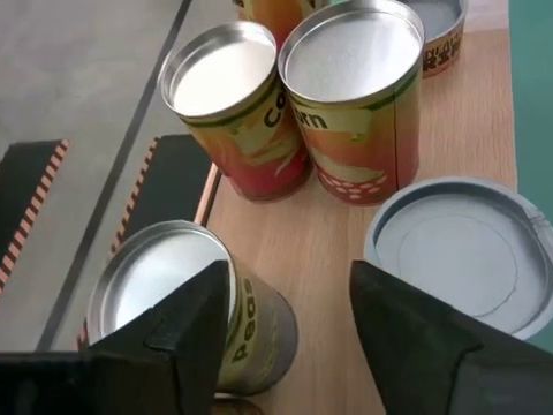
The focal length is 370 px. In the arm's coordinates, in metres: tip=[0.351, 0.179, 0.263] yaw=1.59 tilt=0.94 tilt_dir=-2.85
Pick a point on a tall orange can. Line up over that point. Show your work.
Tall orange can: at (351, 51)
Spot straight below the gripper: (353, 350)
Error right in the picture ≈ 0.030 m
Error up in the picture ≈ 0.115 m
Picture right, in the arm's axes = (cos(yaw), sin(yaw)) = (cos(1.59), sin(1.59)) = (-0.019, 1.000)
Picture up, in the arm's axes = (-sin(yaw), cos(yaw)) = (-1.000, -0.019)
Move = error right · picture right + error up · picture up = 0.030 · (-0.019, 1.000) + 0.115 · (-1.000, -0.019) = (-0.116, 0.028) m
Target = tip + move = (0.351, 0.179) + (-0.116, 0.028) = (0.235, 0.207) m
Distance to move = √((-0.116)² + 0.028²) = 0.119 m
Lined up to begin with (within 0.02 m)? 0.119 ≥ 0.02, so no
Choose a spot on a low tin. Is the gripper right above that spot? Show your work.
Low tin: at (462, 238)
Spot straight below the gripper: (353, 350)
Error right in the picture ≈ 0.055 m
Error up in the picture ≈ 0.024 m
Picture right, in the arm's axes = (cos(yaw), sin(yaw)) = (cos(1.59), sin(1.59)) = (-0.019, 1.000)
Picture up, in the arm's axes = (-sin(yaw), cos(yaw)) = (-1.000, -0.019)
Move = error right · picture right + error up · picture up = 0.055 · (-0.019, 1.000) + 0.024 · (-1.000, -0.019) = (-0.025, 0.055) m
Target = tip + move = (0.351, 0.179) + (-0.025, 0.055) = (0.326, 0.234) m
Distance to move = √((-0.025)² + 0.055²) = 0.060 m
Lined up (within 0.02 m)? 0.060 ≥ 0.02, so no
